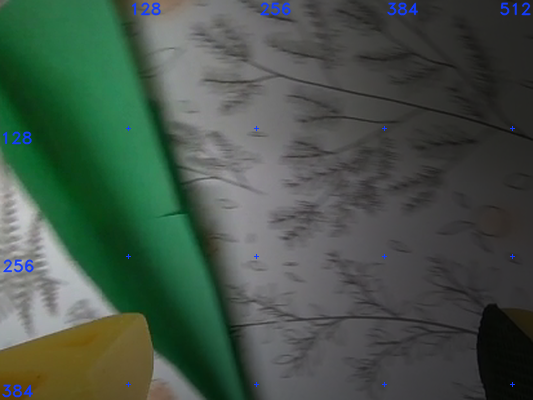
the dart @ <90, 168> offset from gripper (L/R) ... Left by 3.3 inches.
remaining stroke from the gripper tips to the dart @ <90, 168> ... 3.8 inches.
